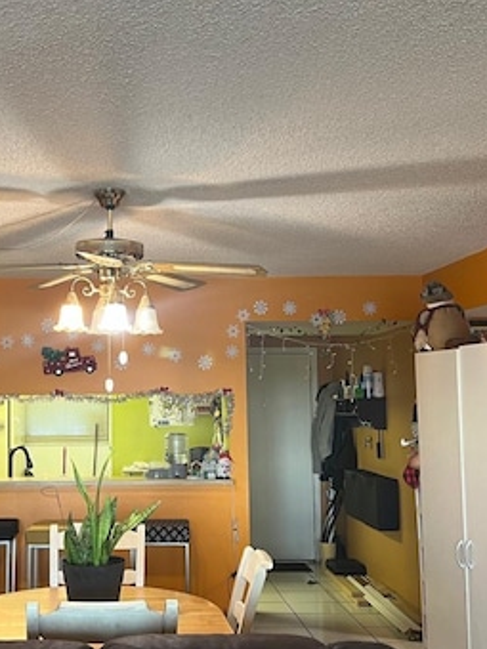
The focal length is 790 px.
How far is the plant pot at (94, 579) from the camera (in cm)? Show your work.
Edges: (63, 577), (123, 577)
Actual span ≈ 22.8 cm
Span in pixels = 123 - 63 = 60 px
Depth = focal length × actual span / span in pixels = 790 × 22.8 / 60 = 300.2 cm
